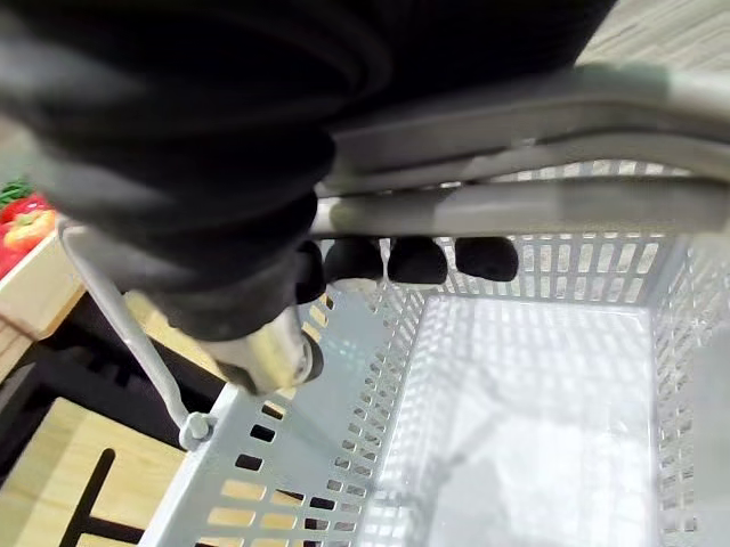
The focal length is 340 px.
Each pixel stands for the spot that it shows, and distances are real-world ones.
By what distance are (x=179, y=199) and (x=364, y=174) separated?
0.137ft

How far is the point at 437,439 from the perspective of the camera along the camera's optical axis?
31.5 cm

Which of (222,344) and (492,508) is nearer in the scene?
(222,344)

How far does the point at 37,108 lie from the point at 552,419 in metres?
0.349

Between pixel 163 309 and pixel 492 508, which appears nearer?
pixel 163 309

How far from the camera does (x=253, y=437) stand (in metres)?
0.199

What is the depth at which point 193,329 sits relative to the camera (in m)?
0.074

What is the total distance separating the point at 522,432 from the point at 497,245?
24.9 centimetres

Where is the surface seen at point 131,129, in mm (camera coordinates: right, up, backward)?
(-28, 19, -42)

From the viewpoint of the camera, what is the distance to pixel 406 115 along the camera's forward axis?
0.064 meters

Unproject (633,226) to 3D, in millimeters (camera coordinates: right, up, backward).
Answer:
(52, 12, -65)

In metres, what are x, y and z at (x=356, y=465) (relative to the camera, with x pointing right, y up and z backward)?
(0.000, -0.149, -0.288)

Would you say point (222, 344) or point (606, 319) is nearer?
point (222, 344)

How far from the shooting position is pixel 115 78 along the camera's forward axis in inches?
1.51

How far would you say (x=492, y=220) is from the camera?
0.073 metres

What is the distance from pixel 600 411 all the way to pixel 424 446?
147 millimetres

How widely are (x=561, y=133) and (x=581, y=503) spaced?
0.992ft

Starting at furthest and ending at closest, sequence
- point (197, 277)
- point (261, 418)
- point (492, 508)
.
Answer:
point (492, 508)
point (261, 418)
point (197, 277)

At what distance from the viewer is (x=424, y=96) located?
0.207ft

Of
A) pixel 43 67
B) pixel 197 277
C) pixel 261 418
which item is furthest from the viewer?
pixel 261 418

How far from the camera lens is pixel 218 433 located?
167 mm

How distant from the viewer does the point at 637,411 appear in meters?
0.271

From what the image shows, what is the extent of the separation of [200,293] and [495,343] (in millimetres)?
327
